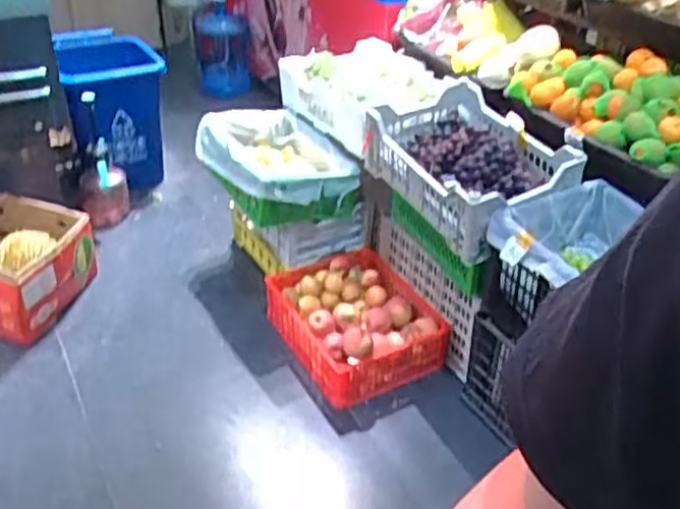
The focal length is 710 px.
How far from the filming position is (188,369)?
73.81 inches

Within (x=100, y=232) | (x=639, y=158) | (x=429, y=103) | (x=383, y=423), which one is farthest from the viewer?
(x=100, y=232)

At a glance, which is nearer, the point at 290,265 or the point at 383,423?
the point at 383,423

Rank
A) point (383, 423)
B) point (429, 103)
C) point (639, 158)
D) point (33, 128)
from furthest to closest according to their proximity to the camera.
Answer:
point (33, 128) → point (429, 103) → point (383, 423) → point (639, 158)

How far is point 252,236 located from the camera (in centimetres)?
214.7

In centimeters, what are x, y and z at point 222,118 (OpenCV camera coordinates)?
(-33.6, -38.9, 203.7)

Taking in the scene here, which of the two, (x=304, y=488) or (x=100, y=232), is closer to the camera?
(x=304, y=488)

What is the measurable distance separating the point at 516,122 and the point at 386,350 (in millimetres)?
659

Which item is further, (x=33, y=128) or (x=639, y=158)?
(x=33, y=128)

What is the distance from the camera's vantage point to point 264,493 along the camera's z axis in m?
1.614

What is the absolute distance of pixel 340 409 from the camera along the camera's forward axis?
175.1cm

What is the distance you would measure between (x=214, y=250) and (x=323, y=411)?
28.26 inches

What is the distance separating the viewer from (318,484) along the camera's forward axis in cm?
162.3

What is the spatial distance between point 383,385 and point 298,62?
3.217 feet

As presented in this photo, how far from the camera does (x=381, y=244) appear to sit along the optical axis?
1.989m

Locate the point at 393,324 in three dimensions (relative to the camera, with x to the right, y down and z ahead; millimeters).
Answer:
(142, 184, 1888)

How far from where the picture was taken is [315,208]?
191.4cm

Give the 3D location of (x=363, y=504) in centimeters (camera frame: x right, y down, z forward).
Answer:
(5.3, 54.2, 156.2)

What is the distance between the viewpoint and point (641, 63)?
5.289 feet

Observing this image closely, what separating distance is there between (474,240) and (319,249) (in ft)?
1.827

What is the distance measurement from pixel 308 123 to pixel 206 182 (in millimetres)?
631

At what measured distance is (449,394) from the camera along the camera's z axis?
1775mm

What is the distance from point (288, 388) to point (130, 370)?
1.342 feet
